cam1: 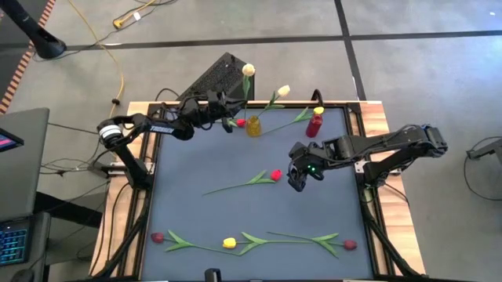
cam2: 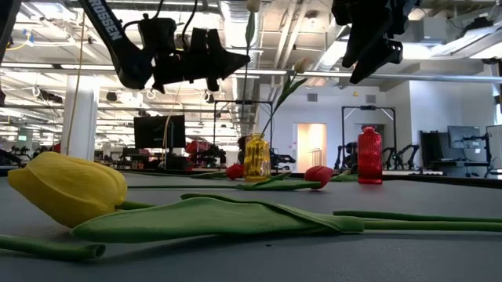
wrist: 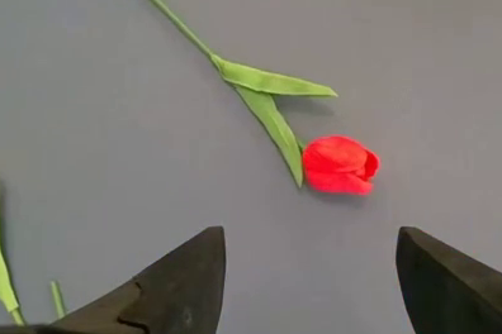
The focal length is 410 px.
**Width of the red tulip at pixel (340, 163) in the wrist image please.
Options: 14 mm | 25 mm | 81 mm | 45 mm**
45 mm

